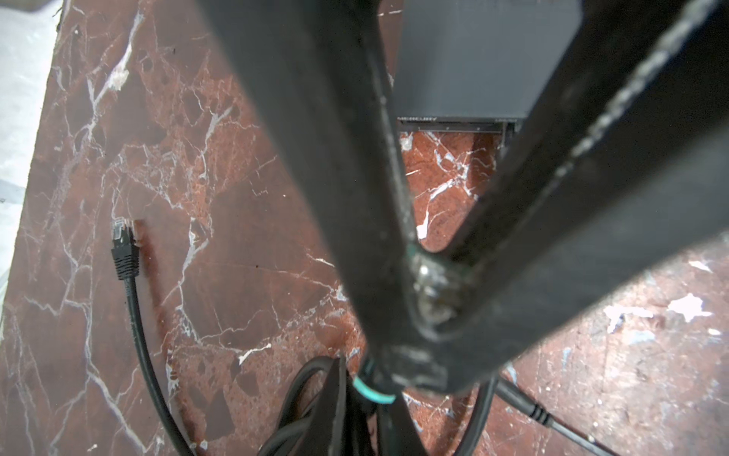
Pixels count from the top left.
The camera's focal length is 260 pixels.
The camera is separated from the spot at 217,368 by 17.0 cm.
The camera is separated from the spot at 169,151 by 19.5 cm.
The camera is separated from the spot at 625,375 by 10.9 cm.
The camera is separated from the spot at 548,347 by 11.8 cm.
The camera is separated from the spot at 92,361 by 20.5 cm.
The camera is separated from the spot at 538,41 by 10.4 cm.
